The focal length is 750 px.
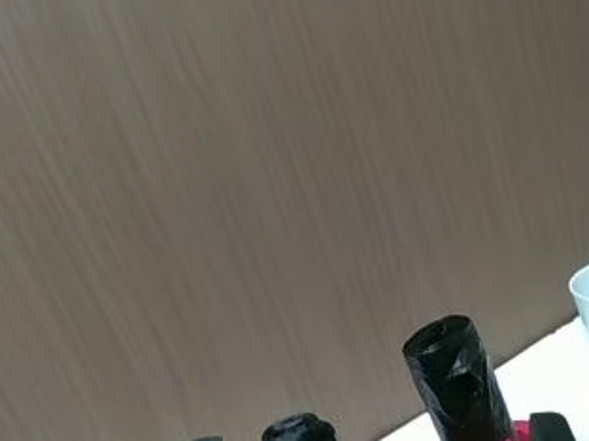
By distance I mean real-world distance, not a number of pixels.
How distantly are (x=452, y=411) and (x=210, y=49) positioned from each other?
295mm

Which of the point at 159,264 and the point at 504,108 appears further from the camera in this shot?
the point at 504,108

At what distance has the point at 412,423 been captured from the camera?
2.081 ft

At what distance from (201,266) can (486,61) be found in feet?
0.96

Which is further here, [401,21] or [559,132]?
[559,132]

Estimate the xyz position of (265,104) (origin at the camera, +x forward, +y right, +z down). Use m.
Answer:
(0.547, -0.021, -0.085)

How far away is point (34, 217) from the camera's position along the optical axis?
19.63 inches

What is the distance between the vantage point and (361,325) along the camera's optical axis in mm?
605

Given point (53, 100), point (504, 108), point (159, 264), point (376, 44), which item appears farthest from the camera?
point (504, 108)

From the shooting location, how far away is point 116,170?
0.51 meters

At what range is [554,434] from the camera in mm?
163

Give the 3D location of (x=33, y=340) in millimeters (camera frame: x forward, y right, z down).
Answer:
(509, -173, 80)

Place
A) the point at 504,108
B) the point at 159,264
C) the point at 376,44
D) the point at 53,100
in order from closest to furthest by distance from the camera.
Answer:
the point at 53,100 → the point at 159,264 → the point at 376,44 → the point at 504,108

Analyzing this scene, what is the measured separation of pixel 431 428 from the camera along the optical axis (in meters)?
0.62

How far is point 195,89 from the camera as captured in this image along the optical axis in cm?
52.6

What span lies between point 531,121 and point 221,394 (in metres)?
0.35

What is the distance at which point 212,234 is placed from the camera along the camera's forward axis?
546mm

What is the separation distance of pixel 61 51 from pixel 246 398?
11.16 inches

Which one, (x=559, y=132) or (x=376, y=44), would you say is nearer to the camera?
(x=376, y=44)

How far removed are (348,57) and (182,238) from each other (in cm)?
18.6

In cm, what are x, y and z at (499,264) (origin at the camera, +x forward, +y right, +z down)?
(65.1, 18.2, 3.9)

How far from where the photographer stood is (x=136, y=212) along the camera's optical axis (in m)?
0.52

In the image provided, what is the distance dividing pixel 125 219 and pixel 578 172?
16.11 inches
